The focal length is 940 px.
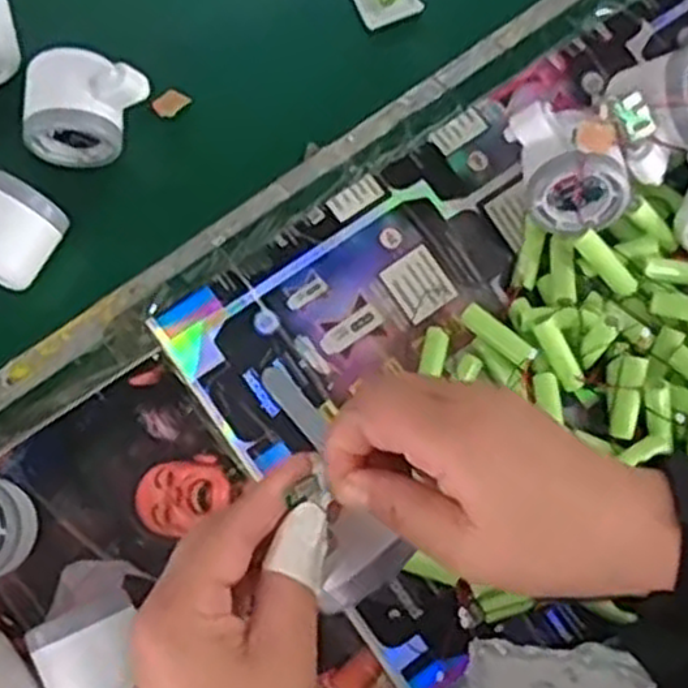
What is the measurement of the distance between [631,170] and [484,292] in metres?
0.112

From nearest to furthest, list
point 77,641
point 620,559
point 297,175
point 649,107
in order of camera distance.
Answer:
point 620,559, point 77,641, point 649,107, point 297,175

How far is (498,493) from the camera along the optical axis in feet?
1.023

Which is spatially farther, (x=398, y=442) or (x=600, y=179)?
(x=600, y=179)

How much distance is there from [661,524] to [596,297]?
0.277 metres

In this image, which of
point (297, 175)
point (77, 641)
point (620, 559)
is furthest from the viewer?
point (297, 175)

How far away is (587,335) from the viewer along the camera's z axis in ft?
1.843

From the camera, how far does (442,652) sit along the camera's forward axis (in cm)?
53.6

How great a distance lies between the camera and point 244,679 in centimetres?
30.2

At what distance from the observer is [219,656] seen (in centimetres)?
30.1

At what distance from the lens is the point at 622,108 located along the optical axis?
0.540 meters

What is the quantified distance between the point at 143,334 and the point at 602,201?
0.285m

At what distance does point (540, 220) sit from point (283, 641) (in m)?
0.343

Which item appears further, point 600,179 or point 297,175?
point 297,175

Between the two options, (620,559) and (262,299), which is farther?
(262,299)

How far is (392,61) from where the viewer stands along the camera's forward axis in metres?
0.632

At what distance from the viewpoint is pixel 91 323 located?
579 mm

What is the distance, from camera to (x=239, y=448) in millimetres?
561

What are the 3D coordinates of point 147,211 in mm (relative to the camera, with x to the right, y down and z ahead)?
(-127, -85, 611)

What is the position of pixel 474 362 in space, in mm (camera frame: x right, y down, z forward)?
(78, 12, 564)

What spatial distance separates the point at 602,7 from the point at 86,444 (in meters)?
0.434

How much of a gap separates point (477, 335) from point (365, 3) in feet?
0.797

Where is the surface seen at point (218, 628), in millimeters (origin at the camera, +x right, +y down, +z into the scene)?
(-41, 94, 303)
